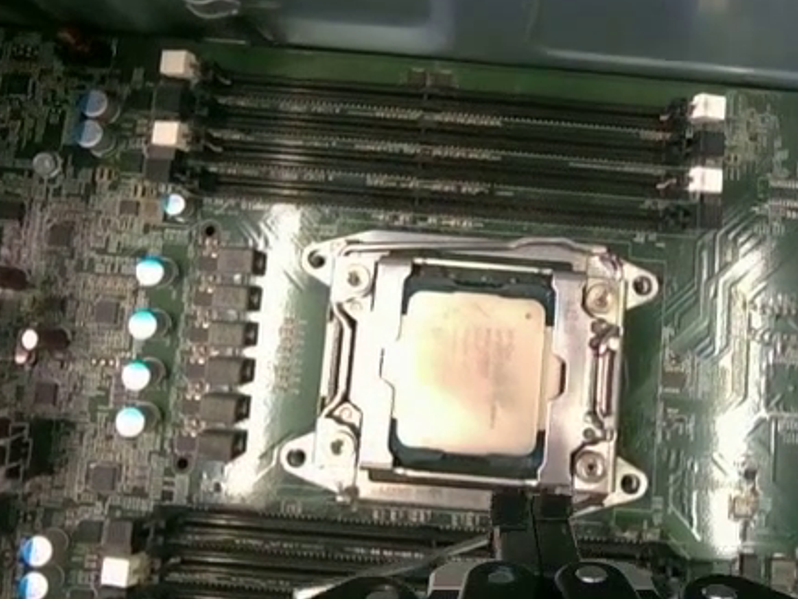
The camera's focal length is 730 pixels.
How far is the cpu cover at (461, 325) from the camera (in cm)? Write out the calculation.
Real size ≈ 6.9 cm
Edges: (453, 488), (466, 238)
Size in the image = √((466 − 453)² + (488 − 238)²) = 250 px
Distance from the camera = focal length × real size / size in the image = 730 × 6.9 / 250 = 20.1 cm
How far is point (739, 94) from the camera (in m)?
0.220
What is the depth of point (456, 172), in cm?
21.2
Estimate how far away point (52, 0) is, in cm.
19.7
